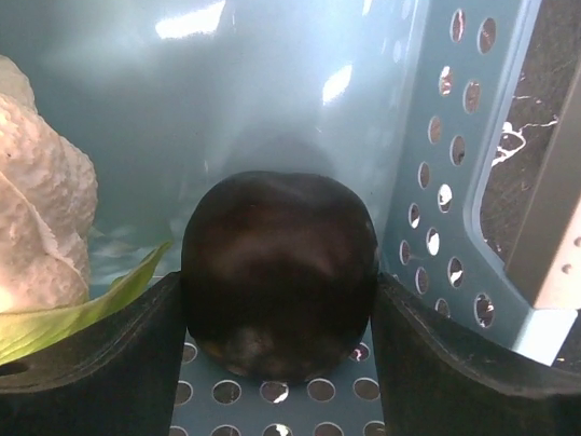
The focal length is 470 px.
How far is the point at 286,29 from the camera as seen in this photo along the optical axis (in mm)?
141

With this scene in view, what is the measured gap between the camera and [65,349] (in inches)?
3.32

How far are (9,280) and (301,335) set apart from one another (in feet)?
0.231

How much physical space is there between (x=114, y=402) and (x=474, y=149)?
0.321 feet

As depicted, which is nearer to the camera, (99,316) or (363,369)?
(99,316)

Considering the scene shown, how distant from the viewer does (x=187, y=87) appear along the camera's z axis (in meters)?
0.147

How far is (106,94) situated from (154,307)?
0.244 ft

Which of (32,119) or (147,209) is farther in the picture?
(147,209)

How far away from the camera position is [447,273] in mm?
131

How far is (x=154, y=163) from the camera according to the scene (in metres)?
0.159

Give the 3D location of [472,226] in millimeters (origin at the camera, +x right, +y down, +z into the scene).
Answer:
(47, 2, 122)

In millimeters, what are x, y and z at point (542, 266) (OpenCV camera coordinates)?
(51, 10, 94)

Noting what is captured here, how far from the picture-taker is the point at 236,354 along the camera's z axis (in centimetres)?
12.8

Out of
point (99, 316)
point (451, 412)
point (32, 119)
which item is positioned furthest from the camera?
point (99, 316)

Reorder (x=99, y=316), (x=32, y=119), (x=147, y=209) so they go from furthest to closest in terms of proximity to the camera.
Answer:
1. (x=147, y=209)
2. (x=99, y=316)
3. (x=32, y=119)

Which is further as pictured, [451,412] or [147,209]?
[147,209]

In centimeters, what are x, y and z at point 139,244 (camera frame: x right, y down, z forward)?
(-5.8, 1.0, 17.7)

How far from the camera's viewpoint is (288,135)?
6.21 inches

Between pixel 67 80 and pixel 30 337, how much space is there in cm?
7.8

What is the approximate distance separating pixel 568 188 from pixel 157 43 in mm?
115

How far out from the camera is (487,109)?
0.365ft

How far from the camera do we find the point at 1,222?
0.300 feet

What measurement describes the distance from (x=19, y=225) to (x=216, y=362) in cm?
6.7
